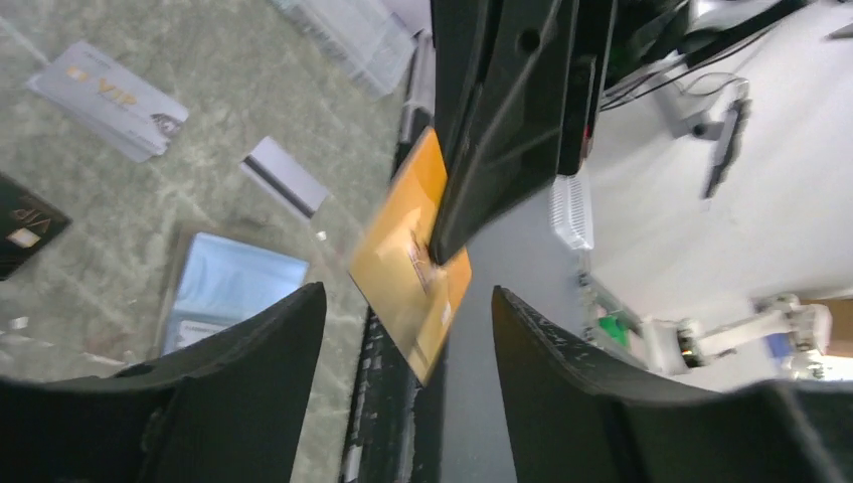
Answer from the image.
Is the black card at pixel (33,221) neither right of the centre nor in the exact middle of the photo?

Yes

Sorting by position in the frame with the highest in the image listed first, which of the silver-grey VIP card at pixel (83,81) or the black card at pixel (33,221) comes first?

The silver-grey VIP card

